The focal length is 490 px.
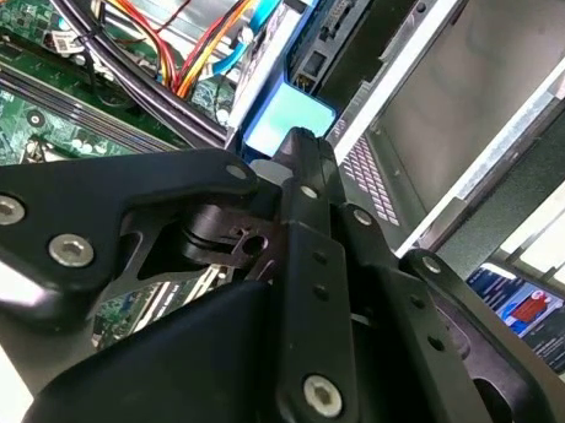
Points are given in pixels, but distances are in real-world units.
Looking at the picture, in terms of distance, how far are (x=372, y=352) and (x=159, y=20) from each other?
10.62 inches

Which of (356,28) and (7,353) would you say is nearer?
(7,353)

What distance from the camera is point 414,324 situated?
0.288 feet

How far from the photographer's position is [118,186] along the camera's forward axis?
0.089 meters

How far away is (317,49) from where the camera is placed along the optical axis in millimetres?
158

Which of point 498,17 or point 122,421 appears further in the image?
point 498,17

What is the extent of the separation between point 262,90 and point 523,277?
320 mm

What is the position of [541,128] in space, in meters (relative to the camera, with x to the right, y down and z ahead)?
(0.082, -0.027, 0.154)

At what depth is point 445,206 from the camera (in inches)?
6.91

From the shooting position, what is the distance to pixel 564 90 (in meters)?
0.151

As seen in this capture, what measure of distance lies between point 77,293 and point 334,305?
41 millimetres

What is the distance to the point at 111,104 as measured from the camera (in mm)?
275

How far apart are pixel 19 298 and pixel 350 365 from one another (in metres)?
0.048

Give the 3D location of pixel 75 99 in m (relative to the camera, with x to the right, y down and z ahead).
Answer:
(-0.119, -0.064, 0.273)

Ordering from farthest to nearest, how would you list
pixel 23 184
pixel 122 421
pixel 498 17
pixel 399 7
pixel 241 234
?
pixel 498 17, pixel 399 7, pixel 241 234, pixel 23 184, pixel 122 421

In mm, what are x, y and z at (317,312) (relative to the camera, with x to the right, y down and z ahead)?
(6, 16, 79)

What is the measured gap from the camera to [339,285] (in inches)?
3.50

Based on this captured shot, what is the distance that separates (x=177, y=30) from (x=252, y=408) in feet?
0.918

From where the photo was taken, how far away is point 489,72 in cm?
22.3

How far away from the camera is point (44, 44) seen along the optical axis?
278mm

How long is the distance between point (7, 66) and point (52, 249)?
9.83 inches

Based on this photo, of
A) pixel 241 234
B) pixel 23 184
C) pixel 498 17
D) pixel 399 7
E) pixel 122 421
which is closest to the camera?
pixel 122 421

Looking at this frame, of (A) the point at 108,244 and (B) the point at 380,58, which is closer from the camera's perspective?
(A) the point at 108,244
